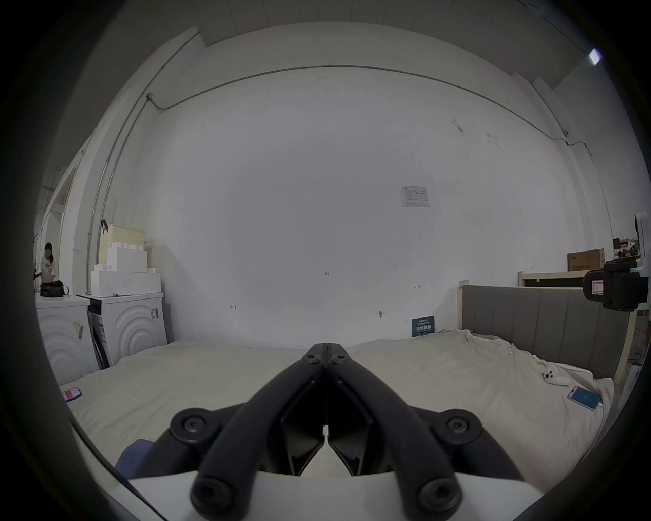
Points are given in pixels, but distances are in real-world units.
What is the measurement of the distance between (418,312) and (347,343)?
523mm

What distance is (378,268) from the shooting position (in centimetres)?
120.7

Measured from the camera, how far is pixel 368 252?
47.89 inches

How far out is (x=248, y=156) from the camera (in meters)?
1.287

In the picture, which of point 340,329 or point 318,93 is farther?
point 318,93

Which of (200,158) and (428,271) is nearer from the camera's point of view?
(428,271)

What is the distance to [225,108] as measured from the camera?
134.6 centimetres

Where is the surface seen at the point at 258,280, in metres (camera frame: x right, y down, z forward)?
(-0.443, 0.128, 1.207)

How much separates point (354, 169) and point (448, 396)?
1.392m

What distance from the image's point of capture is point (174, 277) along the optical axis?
1215 millimetres

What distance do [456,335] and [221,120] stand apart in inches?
101.16

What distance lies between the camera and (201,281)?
121.0cm

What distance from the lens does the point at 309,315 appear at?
118.5cm

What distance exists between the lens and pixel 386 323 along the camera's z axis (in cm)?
117.5

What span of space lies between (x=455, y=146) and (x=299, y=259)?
1689mm

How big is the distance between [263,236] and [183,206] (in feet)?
2.681

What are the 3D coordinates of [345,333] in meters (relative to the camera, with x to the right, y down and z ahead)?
(0.125, 0.462, 1.172)

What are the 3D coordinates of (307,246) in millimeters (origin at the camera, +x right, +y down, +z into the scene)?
(-122, -93, 1223)

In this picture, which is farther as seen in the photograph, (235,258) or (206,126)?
(206,126)

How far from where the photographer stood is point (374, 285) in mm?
1198

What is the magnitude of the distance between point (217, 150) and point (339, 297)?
5.124 ft
